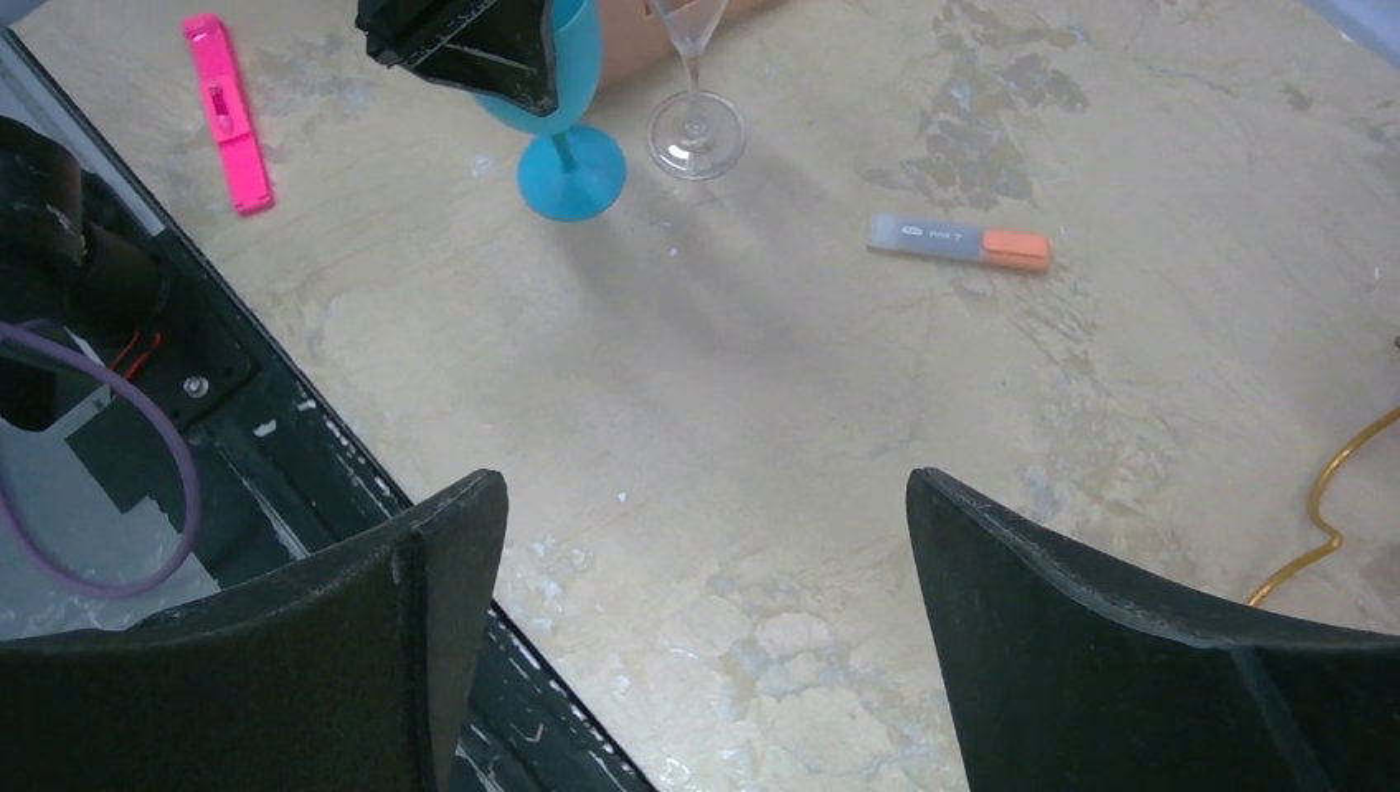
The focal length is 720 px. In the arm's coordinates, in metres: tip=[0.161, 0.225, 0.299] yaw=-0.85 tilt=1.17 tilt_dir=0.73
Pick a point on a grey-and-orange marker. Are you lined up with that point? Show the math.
Grey-and-orange marker: pixel (902, 235)
Where the gripper would land if it went straight down: (723, 562)
Gap right in the picture ≈ 0.119 m
Gap up in the picture ≈ 0.208 m
Picture right, in the arm's axes = (cos(yaw), sin(yaw)) = (cos(-0.85), sin(-0.85)) = (0.660, -0.751)
Picture up, in the arm's axes = (-sin(yaw), cos(yaw)) = (0.751, 0.660)
Move = gap right × picture right + gap up × picture up = 0.119 × (0.660, -0.751) + 0.208 × (0.751, 0.660) = (0.235, 0.048) m
New position = tip + move = (0.161, 0.225) + (0.235, 0.048) = (0.396, 0.273) m
Distance to move = √(0.235² + 0.048²) = 0.240 m
Lined up (within 0.02 m)? 0.240 ≥ 0.02, so no
